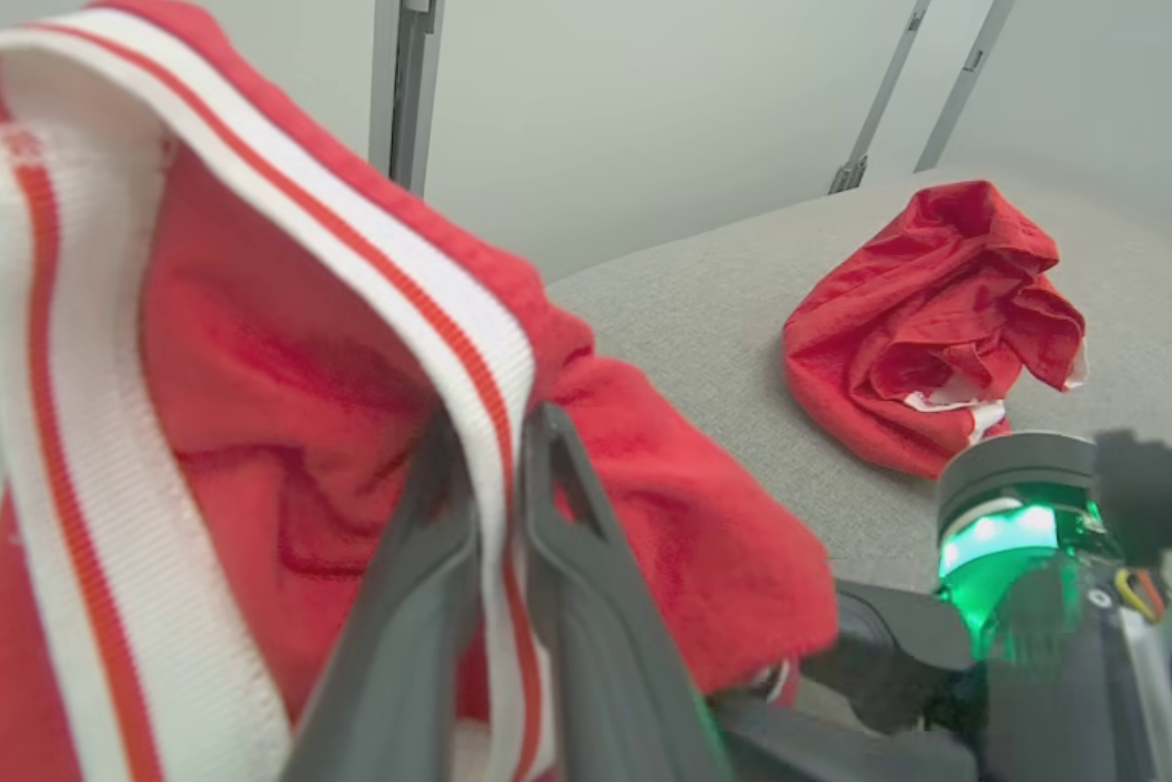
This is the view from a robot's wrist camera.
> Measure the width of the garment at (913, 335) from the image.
16.1 cm or so.
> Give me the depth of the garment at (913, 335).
It's roughly 43.8 cm from the lens.
